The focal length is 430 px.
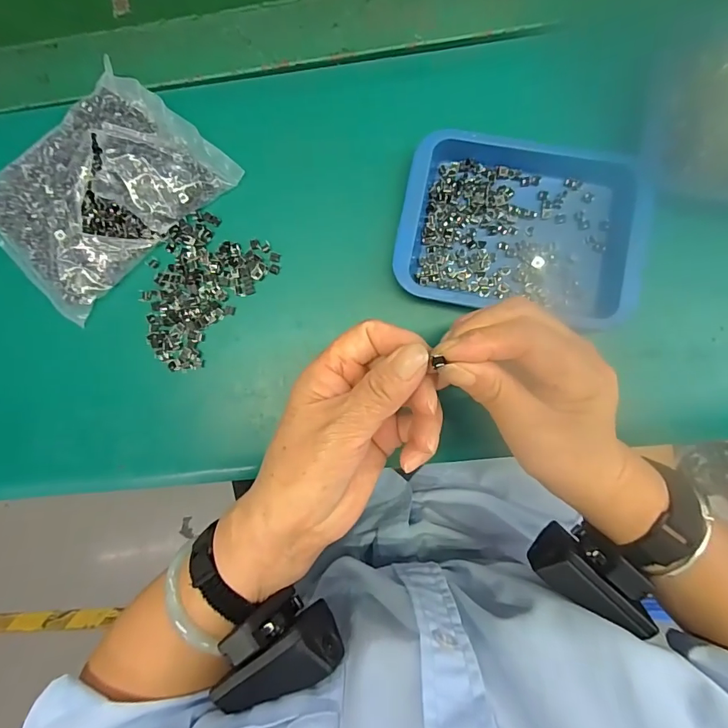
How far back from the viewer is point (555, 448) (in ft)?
0.72

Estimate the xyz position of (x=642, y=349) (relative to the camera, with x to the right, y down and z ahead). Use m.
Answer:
(0.191, -0.011, 0.304)

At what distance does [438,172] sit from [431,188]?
16 millimetres

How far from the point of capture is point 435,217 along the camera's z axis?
1.002ft

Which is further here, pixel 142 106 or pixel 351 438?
pixel 142 106

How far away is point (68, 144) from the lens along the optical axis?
30.1 centimetres

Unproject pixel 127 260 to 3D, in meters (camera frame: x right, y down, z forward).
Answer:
(-0.177, -0.078, 0.317)

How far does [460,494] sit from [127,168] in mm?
406

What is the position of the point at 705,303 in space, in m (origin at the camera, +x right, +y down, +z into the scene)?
(0.238, -0.043, 0.309)

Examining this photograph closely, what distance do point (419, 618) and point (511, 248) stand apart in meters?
0.23

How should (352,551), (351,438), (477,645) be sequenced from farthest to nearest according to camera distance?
(352,551) → (477,645) → (351,438)

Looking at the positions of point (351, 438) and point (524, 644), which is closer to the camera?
point (351, 438)

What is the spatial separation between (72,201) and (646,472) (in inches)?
16.16

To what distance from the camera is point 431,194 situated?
306 mm

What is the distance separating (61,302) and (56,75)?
18.5 cm

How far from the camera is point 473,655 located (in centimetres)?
22.0

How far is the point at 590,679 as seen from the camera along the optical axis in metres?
0.21

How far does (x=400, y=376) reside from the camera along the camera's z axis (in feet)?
0.69

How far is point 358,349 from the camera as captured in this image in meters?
0.22

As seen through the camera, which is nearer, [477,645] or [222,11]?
[477,645]

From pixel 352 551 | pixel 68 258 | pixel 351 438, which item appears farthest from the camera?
pixel 352 551

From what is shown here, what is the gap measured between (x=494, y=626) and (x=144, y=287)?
0.31 m

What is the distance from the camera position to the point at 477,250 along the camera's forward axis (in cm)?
30.4
